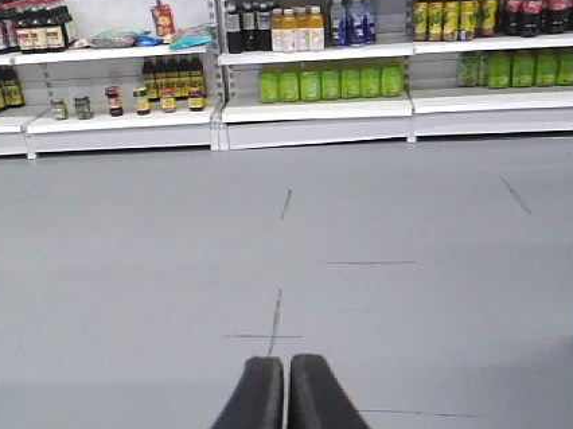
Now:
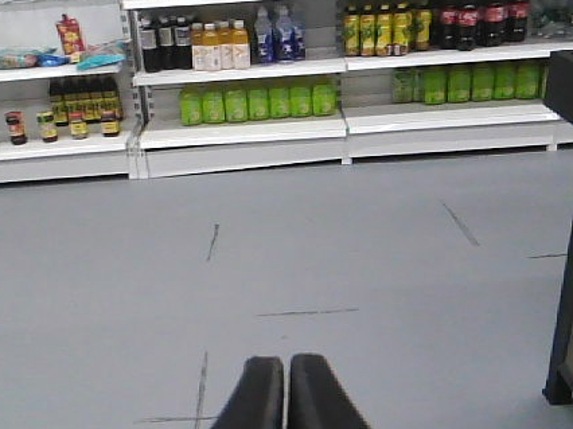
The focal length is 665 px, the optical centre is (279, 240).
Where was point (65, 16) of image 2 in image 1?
[159, 2]
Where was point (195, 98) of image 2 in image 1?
[273, 78]
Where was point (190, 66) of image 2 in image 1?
[269, 48]
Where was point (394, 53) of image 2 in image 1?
[460, 38]
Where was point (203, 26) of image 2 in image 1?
[283, 11]
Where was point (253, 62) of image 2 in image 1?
[327, 45]
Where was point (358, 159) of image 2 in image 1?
[422, 137]
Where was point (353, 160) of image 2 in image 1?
[417, 138]
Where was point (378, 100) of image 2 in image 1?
[444, 83]
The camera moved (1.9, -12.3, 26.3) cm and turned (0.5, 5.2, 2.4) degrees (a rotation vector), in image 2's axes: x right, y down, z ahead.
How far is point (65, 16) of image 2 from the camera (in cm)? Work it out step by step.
Same point in image 1: (159, 2)
Lens distortion: small
Corrected for the turn = (159, 2) rotated by (-0.5, -5.2, -2.4) degrees = (86, 10)
Parallax in x = 86 - 65 = 21 px
Pixels from centre = 86 - 279 = -193 px
Depth = (focal length * move right - pixels from centre * move ahead) / parallax = (665 * 1.9 - (-193) * 26.3) / 21 = (1263.5 - (-5075.9)) / 21 = 6339.4 / 21 = 301.9 cm
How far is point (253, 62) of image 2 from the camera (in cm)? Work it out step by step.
Same point in image 1: (327, 45)
Lens distortion: small
Corrected for the turn = (327, 45) rotated by (-0.5, -5.2, -2.4) degrees = (258, 51)
Parallax in y = 51 - 62 = -11 px
Pixels from centre = 51 - 240 = -189 px
Depth = (focal length * move down - pixels from centre * move ahead) / parallax = (665 * (-12.3) - (-189) * 26.3) / (-11) = (-8179.5 - (-4970.7)) / (-11) = -3208.8 / (-11) = 291.7 cm
